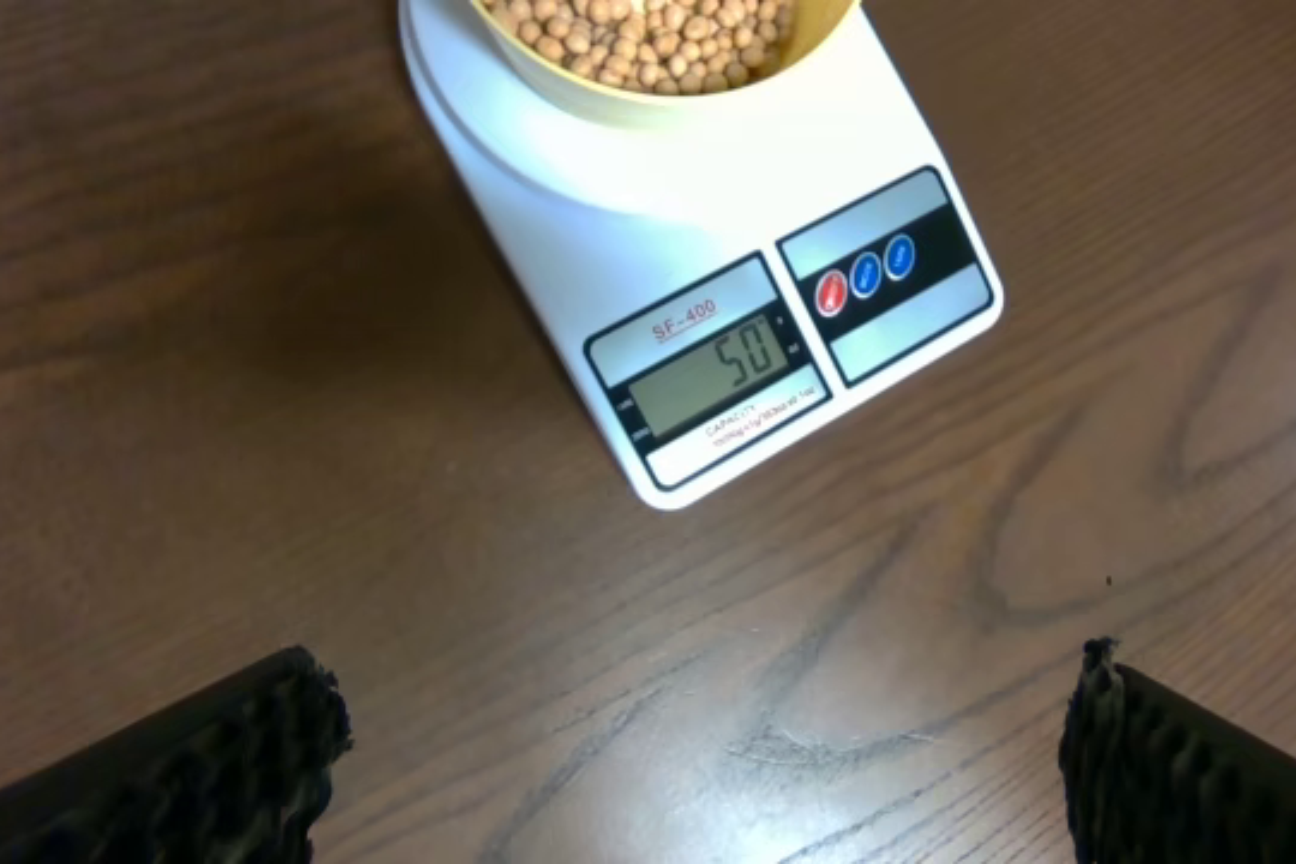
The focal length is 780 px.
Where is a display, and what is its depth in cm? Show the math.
Position in the image: (738, 358)
Endpoints: (642, 410), (777, 337)
Size in pixels = √((777 − 642)² + (410 − 337)²) = 153 px
True size ≈ 5.1 cm
Depth = focal length × true size ÷ size in pixels = 780 × 5.1 ÷ 153 = 26.0 cm
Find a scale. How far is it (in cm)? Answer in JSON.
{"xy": [747, 260], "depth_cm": 25.5}
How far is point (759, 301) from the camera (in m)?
0.256
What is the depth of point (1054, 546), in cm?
29.2
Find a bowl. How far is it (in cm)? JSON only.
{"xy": [615, 106], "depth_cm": 20.1}
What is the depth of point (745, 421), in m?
0.255
